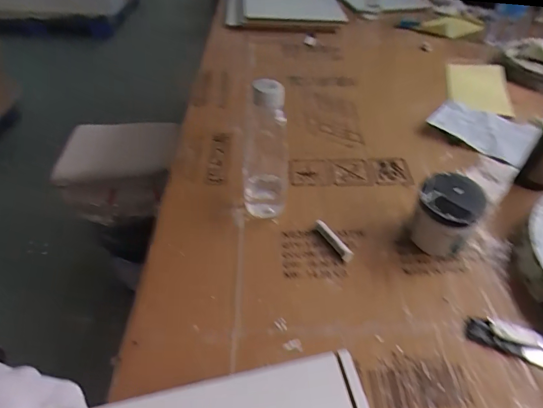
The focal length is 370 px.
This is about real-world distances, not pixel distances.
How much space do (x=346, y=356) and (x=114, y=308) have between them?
122.7 centimetres

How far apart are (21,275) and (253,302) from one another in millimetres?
1265

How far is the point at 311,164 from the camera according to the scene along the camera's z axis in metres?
0.590

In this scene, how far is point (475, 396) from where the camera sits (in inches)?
13.44

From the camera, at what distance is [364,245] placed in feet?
1.551

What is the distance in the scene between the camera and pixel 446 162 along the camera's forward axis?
0.630 m

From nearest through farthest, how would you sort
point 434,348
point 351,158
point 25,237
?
point 434,348 → point 351,158 → point 25,237

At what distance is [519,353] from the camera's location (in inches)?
14.23

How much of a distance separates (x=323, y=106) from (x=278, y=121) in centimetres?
32.9

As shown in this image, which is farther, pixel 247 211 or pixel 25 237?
pixel 25 237

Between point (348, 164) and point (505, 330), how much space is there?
1.047ft

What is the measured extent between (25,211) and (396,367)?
134.0 centimetres

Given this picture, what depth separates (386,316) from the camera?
402 mm

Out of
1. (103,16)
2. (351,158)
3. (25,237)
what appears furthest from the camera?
(103,16)

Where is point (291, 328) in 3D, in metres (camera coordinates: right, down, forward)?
(0.023, 0.136, 0.396)

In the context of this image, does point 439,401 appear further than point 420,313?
No

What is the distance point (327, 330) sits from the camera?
393mm

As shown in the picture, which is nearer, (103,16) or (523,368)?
(523,368)

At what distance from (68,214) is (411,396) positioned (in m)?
1.229

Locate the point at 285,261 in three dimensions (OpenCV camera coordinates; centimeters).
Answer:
(1.9, 7.2, 45.6)

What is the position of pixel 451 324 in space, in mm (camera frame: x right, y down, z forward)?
(204, 136, 393)

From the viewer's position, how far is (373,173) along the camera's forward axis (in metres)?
0.554

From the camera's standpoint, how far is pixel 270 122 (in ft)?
1.396
